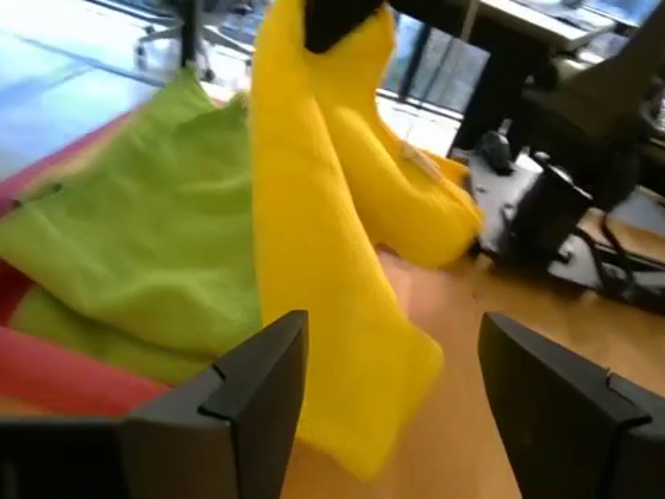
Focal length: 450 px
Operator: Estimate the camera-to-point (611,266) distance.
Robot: 42 cm
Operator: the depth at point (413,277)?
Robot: 37 cm
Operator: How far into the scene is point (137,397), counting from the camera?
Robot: 19 cm
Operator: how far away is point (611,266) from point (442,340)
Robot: 22 cm
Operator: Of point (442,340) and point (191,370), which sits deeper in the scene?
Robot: point (442,340)
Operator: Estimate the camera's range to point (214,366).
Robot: 7 cm
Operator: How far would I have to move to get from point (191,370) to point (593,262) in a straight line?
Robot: 38 cm
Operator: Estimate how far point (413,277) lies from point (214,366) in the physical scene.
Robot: 31 cm
